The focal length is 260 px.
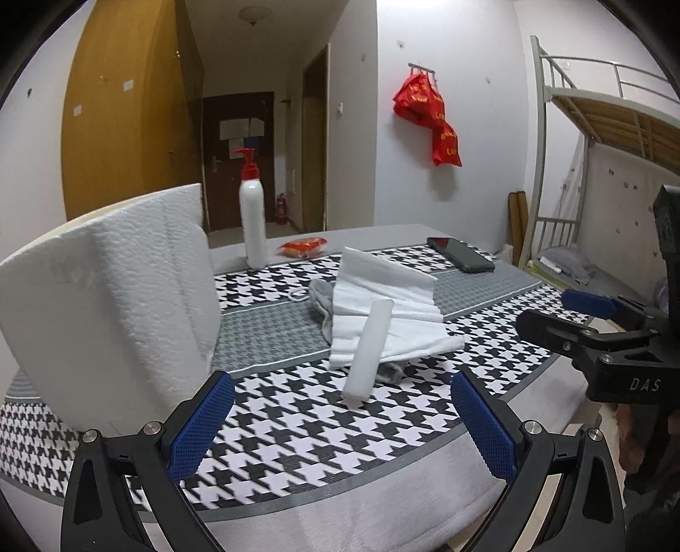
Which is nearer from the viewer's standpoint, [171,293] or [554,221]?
[171,293]

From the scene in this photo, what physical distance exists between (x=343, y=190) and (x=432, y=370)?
1.763 meters

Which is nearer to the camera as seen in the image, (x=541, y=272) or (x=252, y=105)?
(x=541, y=272)

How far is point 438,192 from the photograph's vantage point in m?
1.540

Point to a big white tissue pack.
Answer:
(111,305)

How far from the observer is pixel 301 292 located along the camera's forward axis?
35.1cm

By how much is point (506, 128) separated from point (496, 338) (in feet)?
7.209

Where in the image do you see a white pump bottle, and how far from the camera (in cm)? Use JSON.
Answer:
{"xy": [252, 220], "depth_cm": 37.6}

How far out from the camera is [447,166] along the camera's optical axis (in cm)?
147.0

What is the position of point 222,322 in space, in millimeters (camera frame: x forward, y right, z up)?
(286, -141, -32)

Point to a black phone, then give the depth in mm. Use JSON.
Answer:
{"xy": [462, 254], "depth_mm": 459}

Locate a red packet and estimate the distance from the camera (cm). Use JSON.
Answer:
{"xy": [302, 246], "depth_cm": 45.4}

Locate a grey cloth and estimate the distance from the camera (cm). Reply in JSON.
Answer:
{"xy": [324, 297], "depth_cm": 28.8}

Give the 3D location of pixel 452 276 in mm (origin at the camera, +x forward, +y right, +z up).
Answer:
(404, 182, 31)

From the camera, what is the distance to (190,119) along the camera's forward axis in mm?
1975

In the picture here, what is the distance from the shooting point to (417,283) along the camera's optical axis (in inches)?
11.62

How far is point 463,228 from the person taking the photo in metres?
1.761

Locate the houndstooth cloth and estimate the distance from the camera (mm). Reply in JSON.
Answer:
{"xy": [298, 428], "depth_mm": 172}

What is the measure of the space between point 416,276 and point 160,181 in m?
1.749

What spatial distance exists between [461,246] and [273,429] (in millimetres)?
492

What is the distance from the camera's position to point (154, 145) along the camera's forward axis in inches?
42.25

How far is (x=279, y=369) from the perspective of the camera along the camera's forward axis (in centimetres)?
22.6

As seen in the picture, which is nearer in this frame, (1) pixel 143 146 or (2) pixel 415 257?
(2) pixel 415 257
